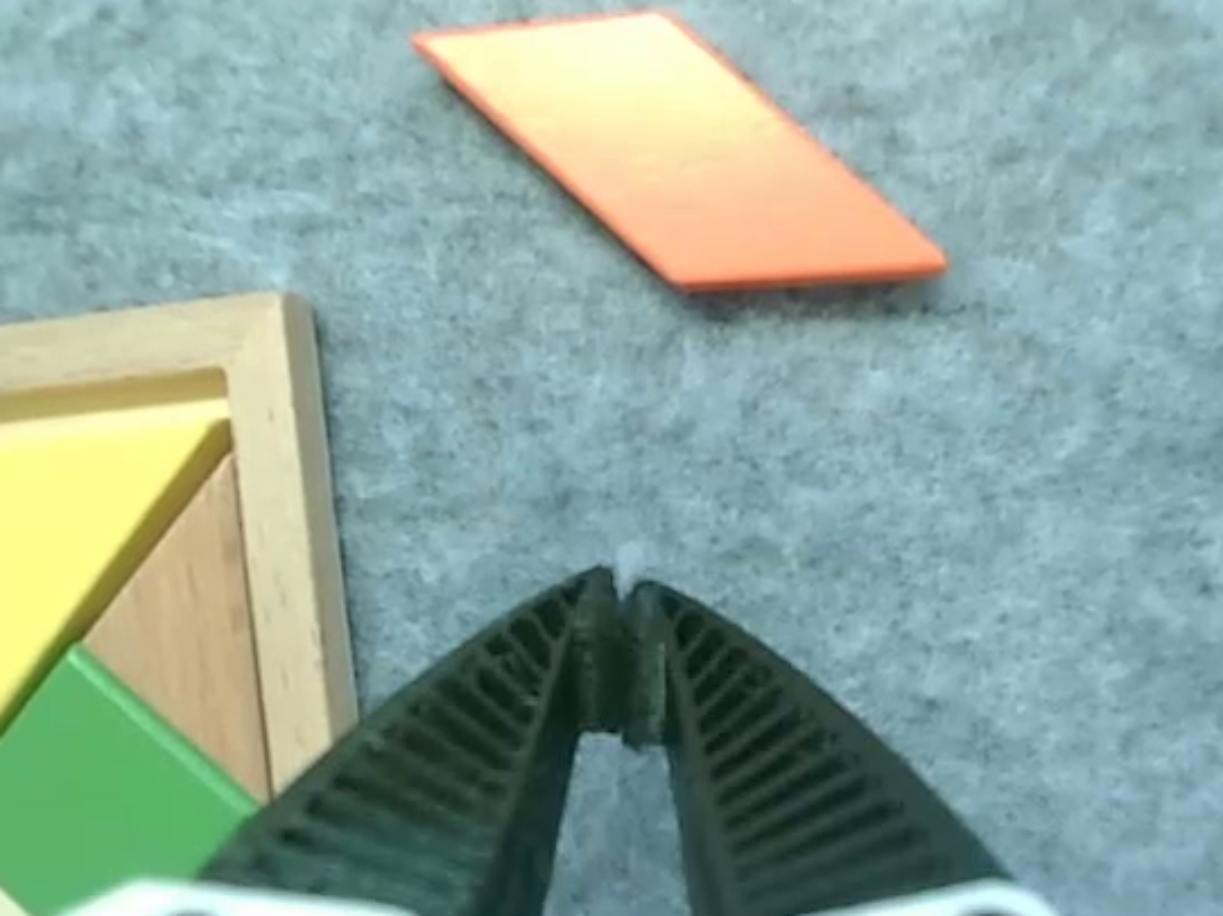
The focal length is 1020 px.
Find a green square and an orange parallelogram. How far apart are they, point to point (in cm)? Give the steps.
Green square: pixel (89, 801), depth ≈ 14.1 cm
Orange parallelogram: pixel (726, 197), depth ≈ 13.0 cm
Gap across the image ≈ 12.0 cm
Depth gap = 14.1 - 13.0 = 1.1 cm
Straight-line distance = sqrt(gap across the image^2 + depth gap^2) = sqrt(12.0^2 + 1.1^2) = 12.1 cm
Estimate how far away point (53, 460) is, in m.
0.141
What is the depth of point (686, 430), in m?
0.140
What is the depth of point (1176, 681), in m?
0.135
